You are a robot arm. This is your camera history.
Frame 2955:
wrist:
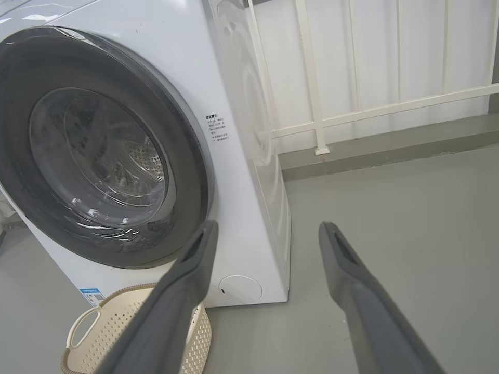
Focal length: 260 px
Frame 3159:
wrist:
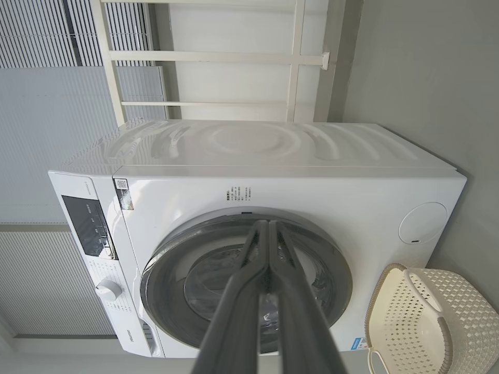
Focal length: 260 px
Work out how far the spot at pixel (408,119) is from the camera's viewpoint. 65.3 centimeters
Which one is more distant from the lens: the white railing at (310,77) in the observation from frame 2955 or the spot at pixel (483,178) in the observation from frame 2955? the white railing at (310,77) in the observation from frame 2955
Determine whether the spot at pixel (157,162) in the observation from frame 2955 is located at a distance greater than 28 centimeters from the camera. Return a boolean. true
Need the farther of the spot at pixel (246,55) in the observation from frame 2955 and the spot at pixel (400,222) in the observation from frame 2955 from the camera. the spot at pixel (400,222) in the observation from frame 2955
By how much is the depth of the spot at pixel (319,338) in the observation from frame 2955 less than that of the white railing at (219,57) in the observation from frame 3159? 49.7 centimeters
